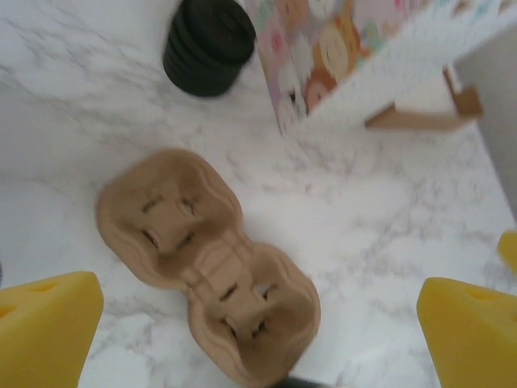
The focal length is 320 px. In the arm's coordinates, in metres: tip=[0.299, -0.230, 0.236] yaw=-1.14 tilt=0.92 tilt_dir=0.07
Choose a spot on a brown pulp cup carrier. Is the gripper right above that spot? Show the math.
Brown pulp cup carrier: at (170, 216)
Going straight down, the gripper lands at: (156, 294)
Offset right in the picture ≈ 0.001 m
Offset up in the picture ≈ 0.070 m
Picture right, in the arm's axes = (cos(yaw), sin(yaw)) = (cos(-1.14), sin(-1.14)) = (0.418, -0.909)
Picture up, in the arm's axes = (-sin(yaw), cos(yaw)) = (0.909, 0.418)
Move = offset right · picture right + offset up · picture up = 0.001 · (0.418, -0.909) + 0.070 · (0.909, 0.418) = (0.064, 0.028) m
Goal = tip + move = (0.299, -0.230) + (0.064, 0.028) = (0.363, -0.202) m
Length of the move = √(0.064² + 0.028²) = 0.070 m
Lined up (within 0.02 m)? 0.070 ≥ 0.02, so no
